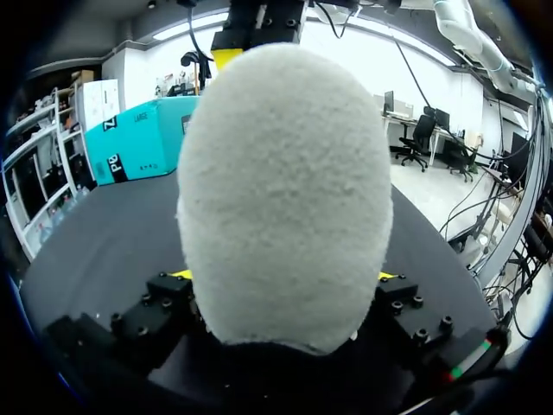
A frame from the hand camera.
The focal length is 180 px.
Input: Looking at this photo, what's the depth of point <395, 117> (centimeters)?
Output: 251.5
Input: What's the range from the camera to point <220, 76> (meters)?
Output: 0.040
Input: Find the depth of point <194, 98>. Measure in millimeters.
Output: 397
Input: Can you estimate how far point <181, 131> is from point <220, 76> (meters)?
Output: 0.400
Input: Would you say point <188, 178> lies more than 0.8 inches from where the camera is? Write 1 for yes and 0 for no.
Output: 1
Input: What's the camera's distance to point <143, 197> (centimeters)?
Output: 24.1
